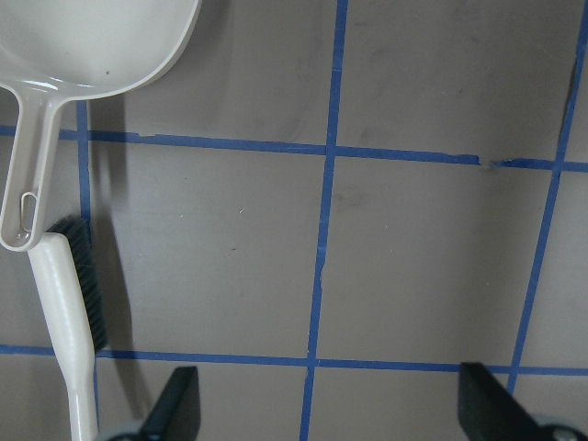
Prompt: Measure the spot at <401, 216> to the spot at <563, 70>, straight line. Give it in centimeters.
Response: Around 21.2 cm, point to point.

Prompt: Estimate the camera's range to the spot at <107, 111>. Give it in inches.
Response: About 16.2 in from the camera.

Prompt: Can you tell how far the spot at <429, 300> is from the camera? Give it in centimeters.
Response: I'd say 46.9 cm.

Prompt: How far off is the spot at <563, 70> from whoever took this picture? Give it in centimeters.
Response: Maybe 41.6 cm.

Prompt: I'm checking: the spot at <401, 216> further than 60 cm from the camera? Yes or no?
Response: no

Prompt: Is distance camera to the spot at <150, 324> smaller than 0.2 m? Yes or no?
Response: no

